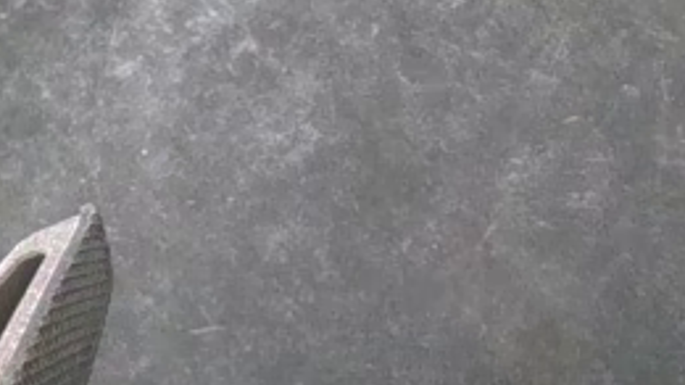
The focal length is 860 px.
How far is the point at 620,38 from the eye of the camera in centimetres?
18.8

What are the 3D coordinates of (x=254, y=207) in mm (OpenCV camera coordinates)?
(-21, 4, 205)

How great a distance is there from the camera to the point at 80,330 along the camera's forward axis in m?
0.123

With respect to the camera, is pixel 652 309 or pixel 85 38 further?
pixel 85 38

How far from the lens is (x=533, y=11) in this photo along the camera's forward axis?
0.646ft

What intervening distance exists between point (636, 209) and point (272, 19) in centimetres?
10.1

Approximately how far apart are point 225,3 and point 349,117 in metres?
0.049

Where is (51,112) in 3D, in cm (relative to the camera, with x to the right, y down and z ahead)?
(-7.8, -2.1, 23.4)

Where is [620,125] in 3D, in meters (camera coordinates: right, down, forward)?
(0.059, -0.014, 0.182)

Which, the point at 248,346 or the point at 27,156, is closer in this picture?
the point at 248,346

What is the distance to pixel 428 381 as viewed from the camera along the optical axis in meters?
0.179

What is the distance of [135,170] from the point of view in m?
0.219

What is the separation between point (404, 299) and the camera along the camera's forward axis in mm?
186

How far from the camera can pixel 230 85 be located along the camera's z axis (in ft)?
0.716

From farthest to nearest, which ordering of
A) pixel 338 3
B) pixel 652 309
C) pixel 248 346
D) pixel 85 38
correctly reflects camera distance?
pixel 85 38
pixel 338 3
pixel 248 346
pixel 652 309

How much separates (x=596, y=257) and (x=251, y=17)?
0.347ft

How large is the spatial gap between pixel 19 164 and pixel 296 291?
89 millimetres

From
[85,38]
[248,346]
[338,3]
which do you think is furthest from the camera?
[85,38]

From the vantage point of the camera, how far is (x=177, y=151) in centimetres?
21.7

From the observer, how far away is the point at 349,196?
19.8 cm

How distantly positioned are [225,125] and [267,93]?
0.013 m

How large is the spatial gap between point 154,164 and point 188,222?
1.9 centimetres
